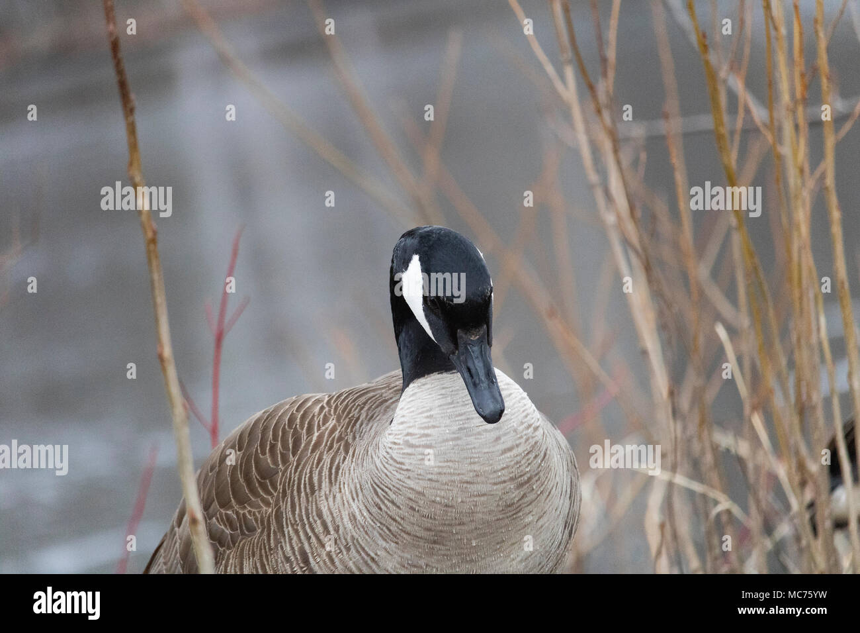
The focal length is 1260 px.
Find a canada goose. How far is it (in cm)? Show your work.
Position in the image: (397, 454)
Endpoints: (146, 571), (521, 392)
Size in the image = √((521 - 146)² + (571 - 392)²) = 416 px
True size ≈ 28.0 cm
Depth = focal length × true size / size in the image = 1260 × 28.0 / 416 = 84.8 cm
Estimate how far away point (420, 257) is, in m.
0.82
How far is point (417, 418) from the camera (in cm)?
85.3
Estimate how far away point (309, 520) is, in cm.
88.1
